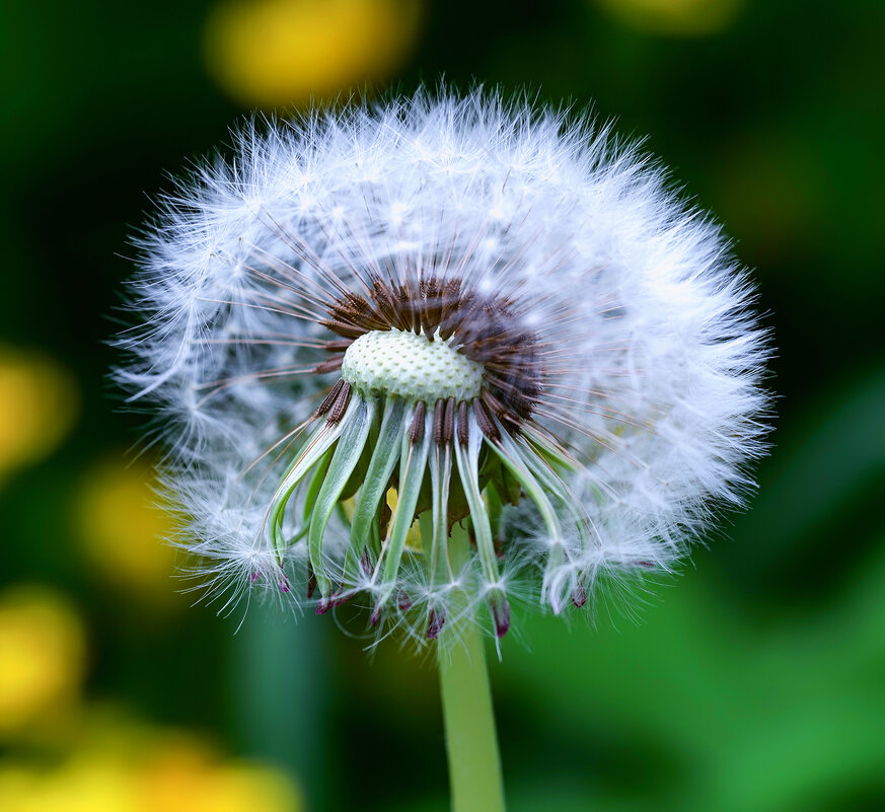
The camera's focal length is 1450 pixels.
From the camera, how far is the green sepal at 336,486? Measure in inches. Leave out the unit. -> 3.9
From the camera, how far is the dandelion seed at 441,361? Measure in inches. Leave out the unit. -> 3.9
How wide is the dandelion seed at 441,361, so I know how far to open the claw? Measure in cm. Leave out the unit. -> 4.7
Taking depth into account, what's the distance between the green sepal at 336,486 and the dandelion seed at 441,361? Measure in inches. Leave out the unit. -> 0.4
